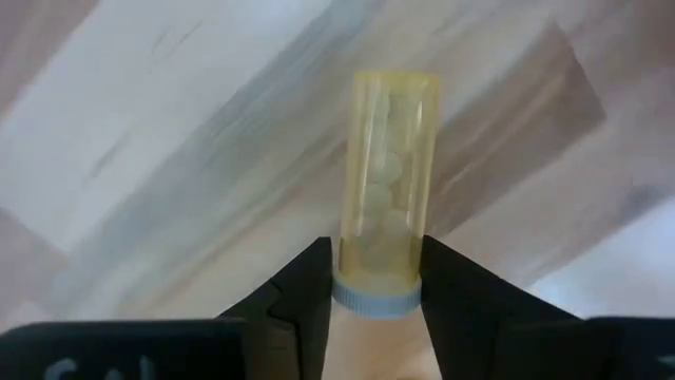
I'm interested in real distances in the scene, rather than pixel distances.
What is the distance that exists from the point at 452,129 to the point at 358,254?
2.15 inches

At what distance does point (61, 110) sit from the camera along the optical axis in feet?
0.359

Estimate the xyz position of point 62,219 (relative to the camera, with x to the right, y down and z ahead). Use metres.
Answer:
(-0.102, 0.009, 0.124)

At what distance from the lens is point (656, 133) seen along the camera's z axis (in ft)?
0.385

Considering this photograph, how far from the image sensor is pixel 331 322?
144 mm

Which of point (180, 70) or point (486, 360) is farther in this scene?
point (180, 70)

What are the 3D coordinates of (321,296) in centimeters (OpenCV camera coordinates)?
(-0.5, 2.5, 8.2)

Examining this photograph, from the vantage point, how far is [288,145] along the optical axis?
116 millimetres

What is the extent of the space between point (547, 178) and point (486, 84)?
43 mm

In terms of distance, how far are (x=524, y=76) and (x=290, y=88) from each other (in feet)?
0.248

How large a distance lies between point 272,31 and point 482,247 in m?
0.108

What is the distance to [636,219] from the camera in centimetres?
13.0

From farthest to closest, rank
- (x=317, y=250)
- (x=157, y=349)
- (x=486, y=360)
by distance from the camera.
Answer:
(x=317, y=250) > (x=486, y=360) > (x=157, y=349)

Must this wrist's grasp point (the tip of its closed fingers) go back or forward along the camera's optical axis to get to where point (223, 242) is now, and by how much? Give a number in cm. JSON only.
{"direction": "forward", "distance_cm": 1.9}

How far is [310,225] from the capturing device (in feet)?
0.417

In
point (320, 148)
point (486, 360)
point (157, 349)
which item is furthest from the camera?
point (320, 148)

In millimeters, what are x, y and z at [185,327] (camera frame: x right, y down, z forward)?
(-17, 14, 36)

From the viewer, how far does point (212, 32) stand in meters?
0.102

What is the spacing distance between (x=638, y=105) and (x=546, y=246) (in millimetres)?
58

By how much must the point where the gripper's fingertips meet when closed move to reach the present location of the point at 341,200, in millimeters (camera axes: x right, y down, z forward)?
(-10, -17, 14)

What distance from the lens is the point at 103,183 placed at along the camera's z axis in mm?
119

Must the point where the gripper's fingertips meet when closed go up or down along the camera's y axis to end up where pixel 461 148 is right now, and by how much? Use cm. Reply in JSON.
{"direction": "up", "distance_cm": 3.5}

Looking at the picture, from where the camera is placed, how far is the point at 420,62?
107 mm

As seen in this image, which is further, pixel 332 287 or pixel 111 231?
pixel 111 231

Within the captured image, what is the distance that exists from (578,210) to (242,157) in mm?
125

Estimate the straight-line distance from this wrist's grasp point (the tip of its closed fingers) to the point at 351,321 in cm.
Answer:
5.0

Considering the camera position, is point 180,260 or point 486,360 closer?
point 486,360
